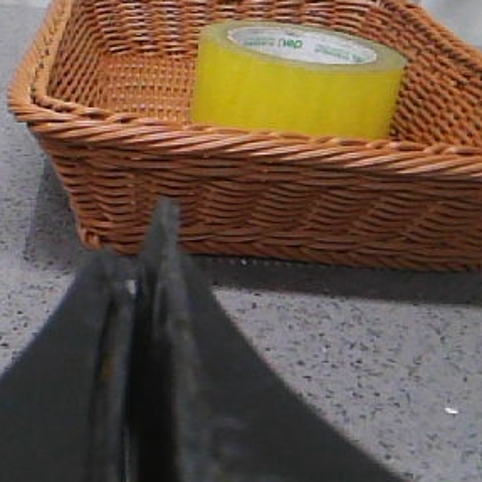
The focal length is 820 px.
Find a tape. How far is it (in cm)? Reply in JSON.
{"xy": [269, 76], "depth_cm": 40.3}
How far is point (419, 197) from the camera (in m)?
0.31
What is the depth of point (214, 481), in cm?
6.3
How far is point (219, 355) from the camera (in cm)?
8.6
